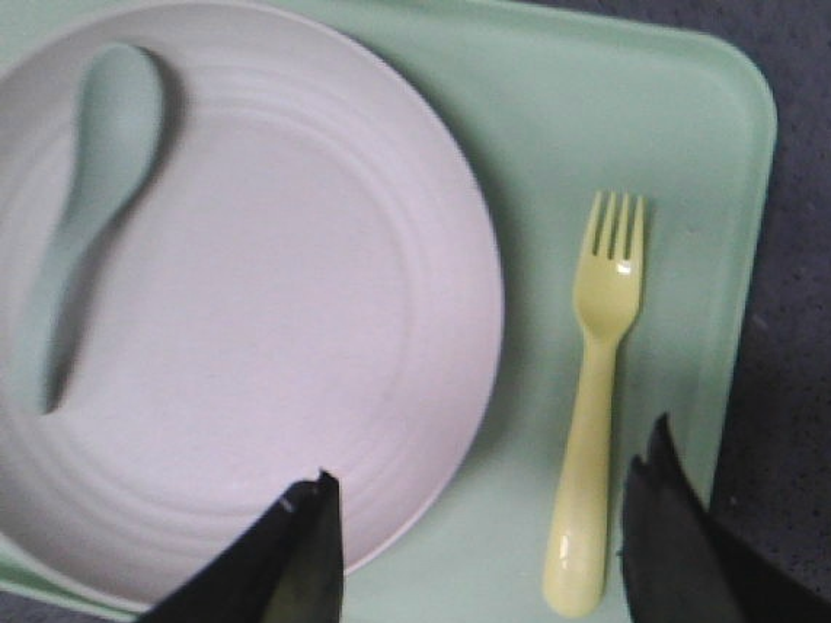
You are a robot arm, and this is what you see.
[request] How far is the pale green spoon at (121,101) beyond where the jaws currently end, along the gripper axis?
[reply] around 21.2cm
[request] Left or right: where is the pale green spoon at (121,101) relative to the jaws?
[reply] left
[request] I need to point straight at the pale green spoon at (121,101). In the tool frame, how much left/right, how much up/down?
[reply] left 14.4cm / up 5.6cm
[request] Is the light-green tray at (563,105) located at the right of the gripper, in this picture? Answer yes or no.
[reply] yes
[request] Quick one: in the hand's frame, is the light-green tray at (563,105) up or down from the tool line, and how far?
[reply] up 5.5cm
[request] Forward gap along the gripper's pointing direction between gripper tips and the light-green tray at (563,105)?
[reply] around 20.6cm
